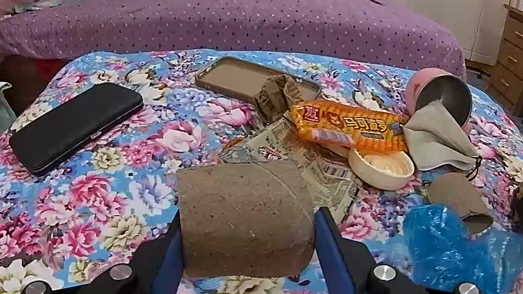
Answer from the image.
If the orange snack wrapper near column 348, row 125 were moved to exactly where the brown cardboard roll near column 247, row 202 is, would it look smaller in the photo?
No.
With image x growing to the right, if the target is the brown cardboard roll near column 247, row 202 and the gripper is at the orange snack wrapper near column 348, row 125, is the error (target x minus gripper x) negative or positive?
Negative.
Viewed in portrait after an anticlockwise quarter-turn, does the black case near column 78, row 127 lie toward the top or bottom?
Bottom.
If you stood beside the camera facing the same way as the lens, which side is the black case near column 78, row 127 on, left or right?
Left.
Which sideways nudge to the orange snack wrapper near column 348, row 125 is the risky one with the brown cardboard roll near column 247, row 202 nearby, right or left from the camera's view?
Left.
